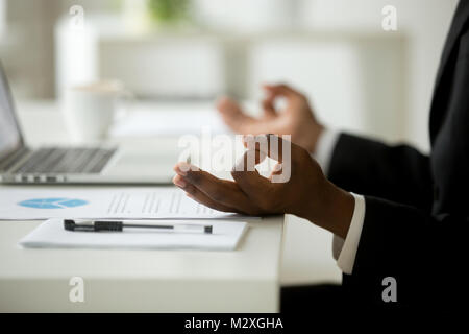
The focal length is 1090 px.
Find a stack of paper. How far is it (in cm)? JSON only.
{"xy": [137, 238], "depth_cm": 99.6}
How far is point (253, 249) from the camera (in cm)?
97.3
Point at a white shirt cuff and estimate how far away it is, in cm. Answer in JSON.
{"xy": [351, 238], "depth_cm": 109.3}
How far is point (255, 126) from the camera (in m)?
1.628
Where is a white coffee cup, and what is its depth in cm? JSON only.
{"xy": [92, 109], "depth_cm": 154.2}
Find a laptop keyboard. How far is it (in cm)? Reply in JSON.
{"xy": [66, 161], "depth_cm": 130.9}
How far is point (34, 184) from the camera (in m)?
1.229
